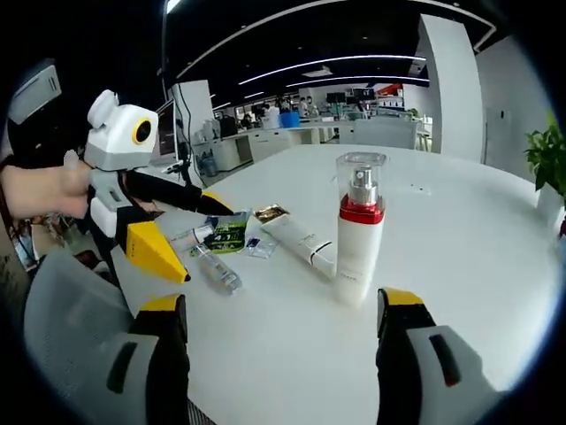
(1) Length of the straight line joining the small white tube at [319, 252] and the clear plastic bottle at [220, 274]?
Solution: approx 13.9 centimetres
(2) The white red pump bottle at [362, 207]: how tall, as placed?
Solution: It's 16.5 centimetres tall.
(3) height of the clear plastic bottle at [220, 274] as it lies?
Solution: Its top is 3.0 centimetres up.
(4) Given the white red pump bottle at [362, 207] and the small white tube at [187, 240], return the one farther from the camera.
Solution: It would be the small white tube.
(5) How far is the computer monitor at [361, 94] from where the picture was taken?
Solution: 384.5 centimetres.
